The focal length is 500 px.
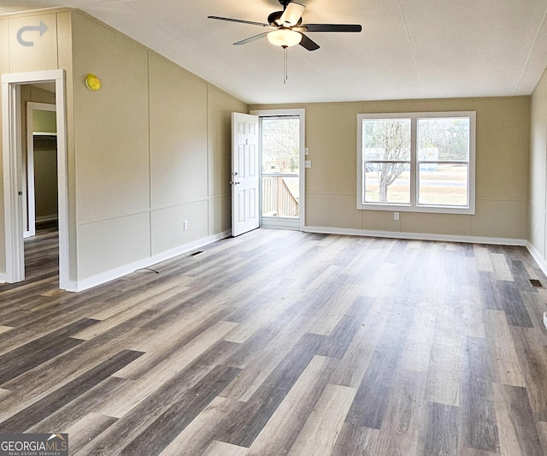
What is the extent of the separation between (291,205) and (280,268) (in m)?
3.50

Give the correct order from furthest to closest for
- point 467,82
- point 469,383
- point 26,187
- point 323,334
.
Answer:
point 26,187 > point 467,82 > point 323,334 > point 469,383

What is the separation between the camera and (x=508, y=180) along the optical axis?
743cm

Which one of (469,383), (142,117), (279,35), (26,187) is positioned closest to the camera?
(469,383)

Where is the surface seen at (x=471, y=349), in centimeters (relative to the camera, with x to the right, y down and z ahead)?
(133, 81, 336)

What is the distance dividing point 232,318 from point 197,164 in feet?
11.5

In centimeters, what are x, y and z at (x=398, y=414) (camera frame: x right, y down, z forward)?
(63, 93, 250)

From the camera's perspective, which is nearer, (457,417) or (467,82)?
(457,417)

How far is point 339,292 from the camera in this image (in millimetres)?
4797

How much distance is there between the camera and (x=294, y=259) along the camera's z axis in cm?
634

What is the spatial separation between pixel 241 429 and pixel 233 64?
520 centimetres

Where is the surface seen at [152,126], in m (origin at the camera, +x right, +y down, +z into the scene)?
(-1.43, -1.20, 5.91)

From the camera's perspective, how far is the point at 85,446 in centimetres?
221

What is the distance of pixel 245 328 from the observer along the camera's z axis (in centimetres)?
379

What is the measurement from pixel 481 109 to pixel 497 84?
2.64 ft

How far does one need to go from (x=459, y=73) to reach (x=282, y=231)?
3.80 meters

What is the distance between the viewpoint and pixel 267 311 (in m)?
4.19

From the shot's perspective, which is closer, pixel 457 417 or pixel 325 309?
pixel 457 417

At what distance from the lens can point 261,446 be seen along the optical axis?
2.22 m

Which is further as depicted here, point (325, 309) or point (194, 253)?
point (194, 253)

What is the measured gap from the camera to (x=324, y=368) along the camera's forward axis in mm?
3068

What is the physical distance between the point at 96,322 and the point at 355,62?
4.32 m

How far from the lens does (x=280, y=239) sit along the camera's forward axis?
7.81 meters
